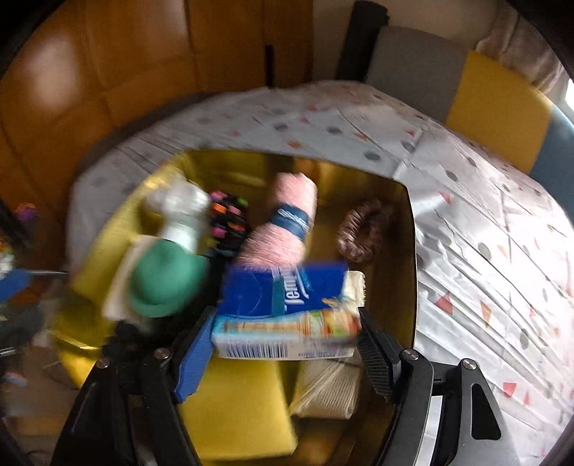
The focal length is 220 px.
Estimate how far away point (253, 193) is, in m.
0.26
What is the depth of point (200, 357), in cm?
8.3
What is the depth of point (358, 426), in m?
0.11
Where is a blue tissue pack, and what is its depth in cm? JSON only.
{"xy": [278, 291], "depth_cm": 10.9}
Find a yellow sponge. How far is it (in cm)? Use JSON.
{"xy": [236, 416], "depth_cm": 10.2}
